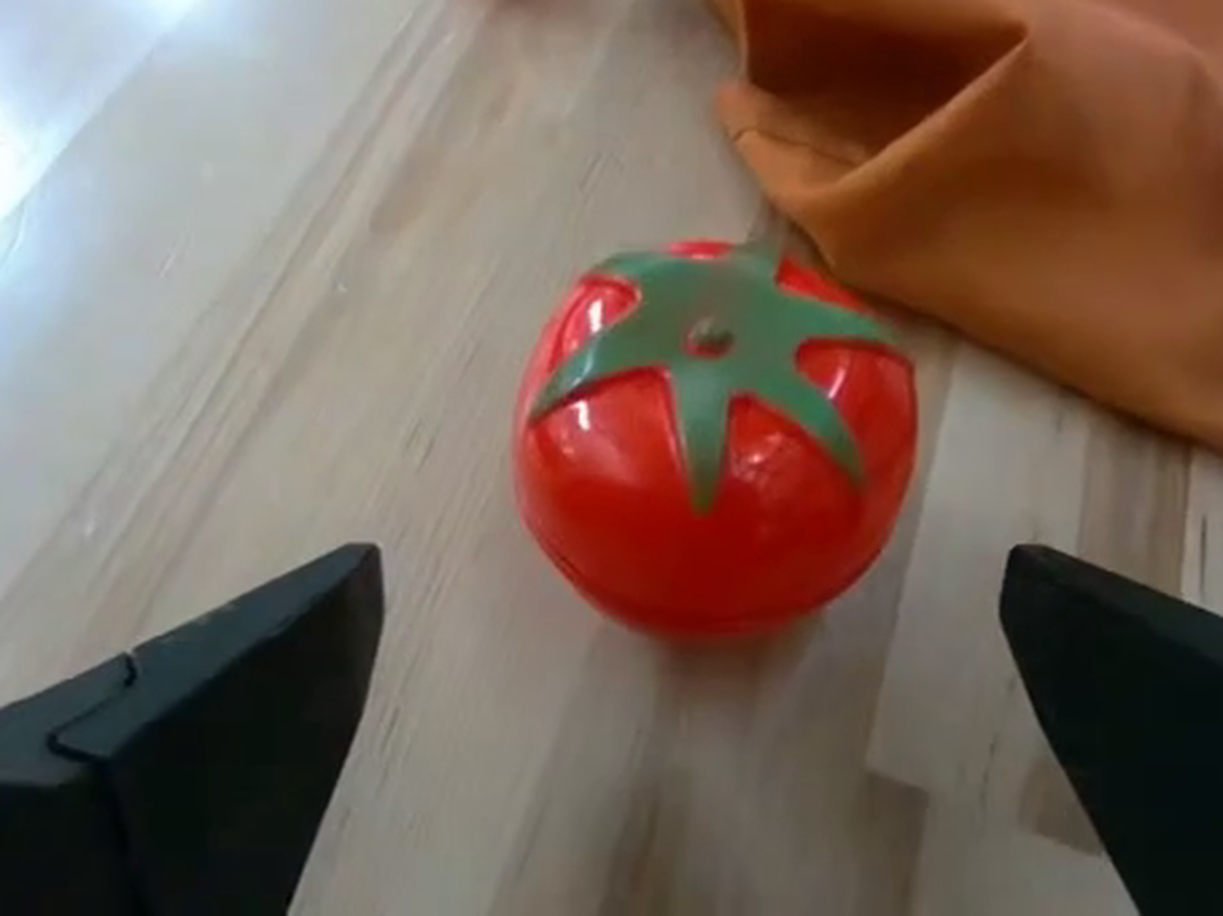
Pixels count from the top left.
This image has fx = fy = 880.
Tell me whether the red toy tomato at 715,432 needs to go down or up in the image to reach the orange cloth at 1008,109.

Up.

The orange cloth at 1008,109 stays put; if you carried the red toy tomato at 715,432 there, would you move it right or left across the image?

Right.

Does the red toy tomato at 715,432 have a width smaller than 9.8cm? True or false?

True.

